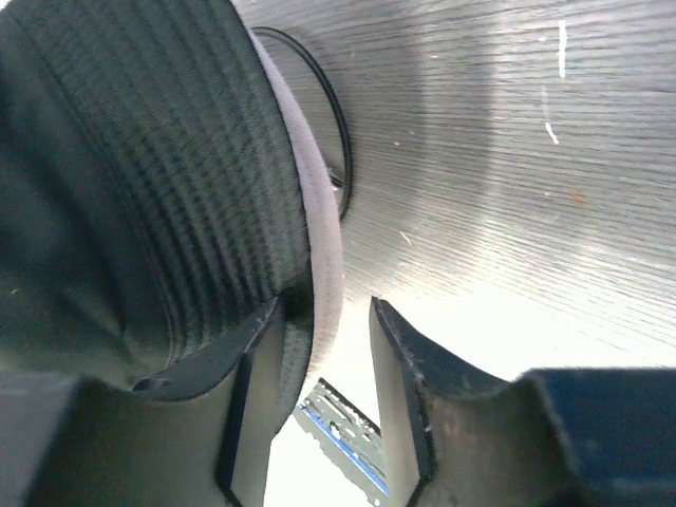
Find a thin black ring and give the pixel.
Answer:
[344, 139]

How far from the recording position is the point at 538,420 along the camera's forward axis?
0.036 meters

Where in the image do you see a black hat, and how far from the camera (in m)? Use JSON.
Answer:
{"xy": [136, 180], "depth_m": 0.139}

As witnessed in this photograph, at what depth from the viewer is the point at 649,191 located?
0.126 meters

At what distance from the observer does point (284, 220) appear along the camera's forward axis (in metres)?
0.147

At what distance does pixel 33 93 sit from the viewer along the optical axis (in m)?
0.132

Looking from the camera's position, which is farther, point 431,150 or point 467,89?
point 431,150

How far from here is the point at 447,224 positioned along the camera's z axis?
198 millimetres

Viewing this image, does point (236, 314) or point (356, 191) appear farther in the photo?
point (356, 191)

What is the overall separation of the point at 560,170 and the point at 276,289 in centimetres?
11.1

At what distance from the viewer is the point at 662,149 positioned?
0.394 feet

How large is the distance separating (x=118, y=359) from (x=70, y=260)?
0.134 feet

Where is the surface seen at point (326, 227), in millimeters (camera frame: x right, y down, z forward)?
(-2, -11, 155)

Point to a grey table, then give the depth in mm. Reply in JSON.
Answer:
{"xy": [507, 190], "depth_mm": 166}

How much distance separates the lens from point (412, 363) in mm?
85

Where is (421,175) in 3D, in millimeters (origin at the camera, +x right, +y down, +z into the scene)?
(43, -40, 199)

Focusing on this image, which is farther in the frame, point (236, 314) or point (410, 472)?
point (236, 314)

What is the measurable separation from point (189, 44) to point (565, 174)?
133 millimetres

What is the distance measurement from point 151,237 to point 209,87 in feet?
0.176

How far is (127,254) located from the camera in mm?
143
